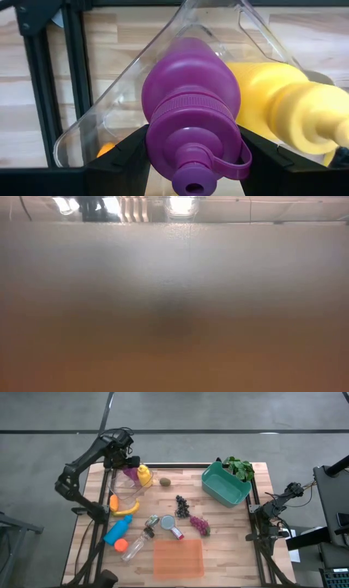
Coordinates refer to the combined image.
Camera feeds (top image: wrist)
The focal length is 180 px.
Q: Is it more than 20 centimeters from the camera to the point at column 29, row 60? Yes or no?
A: yes
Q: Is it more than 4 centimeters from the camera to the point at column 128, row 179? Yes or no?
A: yes
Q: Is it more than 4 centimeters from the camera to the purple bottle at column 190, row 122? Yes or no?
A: yes
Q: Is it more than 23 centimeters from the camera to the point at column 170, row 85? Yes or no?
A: no
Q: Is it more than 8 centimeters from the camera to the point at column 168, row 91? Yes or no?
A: yes
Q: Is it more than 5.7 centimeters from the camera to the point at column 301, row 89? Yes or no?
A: yes
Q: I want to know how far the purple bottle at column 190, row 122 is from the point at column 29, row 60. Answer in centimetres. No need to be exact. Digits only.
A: 28
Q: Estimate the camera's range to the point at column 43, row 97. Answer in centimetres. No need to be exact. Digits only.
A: 26
